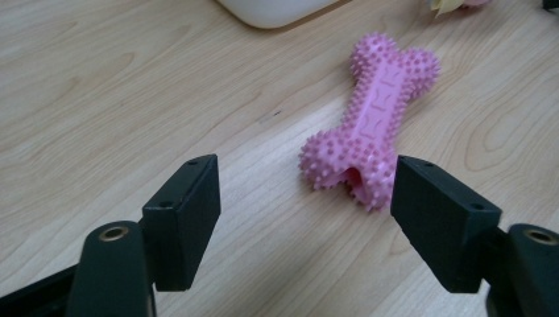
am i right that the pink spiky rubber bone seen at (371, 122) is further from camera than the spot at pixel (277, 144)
No.
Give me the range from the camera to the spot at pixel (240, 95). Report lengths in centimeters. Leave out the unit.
20
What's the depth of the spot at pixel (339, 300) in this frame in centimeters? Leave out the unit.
14
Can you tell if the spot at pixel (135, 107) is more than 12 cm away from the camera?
Yes.
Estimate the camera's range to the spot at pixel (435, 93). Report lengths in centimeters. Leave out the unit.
20
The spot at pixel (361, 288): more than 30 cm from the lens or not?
No.
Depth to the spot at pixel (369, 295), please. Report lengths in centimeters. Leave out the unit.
14
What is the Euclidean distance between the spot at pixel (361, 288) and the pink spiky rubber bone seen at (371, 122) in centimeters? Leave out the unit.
9
